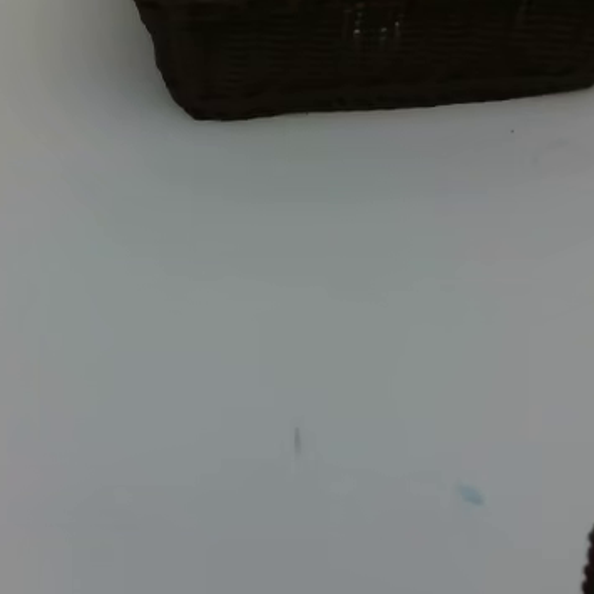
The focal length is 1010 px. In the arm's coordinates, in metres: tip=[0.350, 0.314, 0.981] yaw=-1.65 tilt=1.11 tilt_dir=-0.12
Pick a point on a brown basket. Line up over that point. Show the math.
Brown basket: pixel (387, 39)
Spot straight below the gripper: below the image
Gap right in the image: about 0.061 m
Gap up in the image: about 0.242 m
Image right, in the arm's axes = (cos(yaw), sin(yaw)) = (cos(-1.65), sin(-1.65)) = (-0.079, -0.997)
Image up, in the arm's axes = (-sin(yaw), cos(yaw)) = (0.997, -0.079)
Move = gap right * image right + gap up * image up = 0.061 * (-0.079, -0.997) + 0.242 * (0.997, -0.079) = (0.236, -0.080) m
Goal = tip + move = (0.350, 0.314) + (0.236, -0.080) = (0.586, 0.234) m
Length of the move = sqrt(0.236^2 + (-0.080)^2) = 0.249 m
Lined up before moving (within 0.02 m)? 0.249 >= 0.02, so no
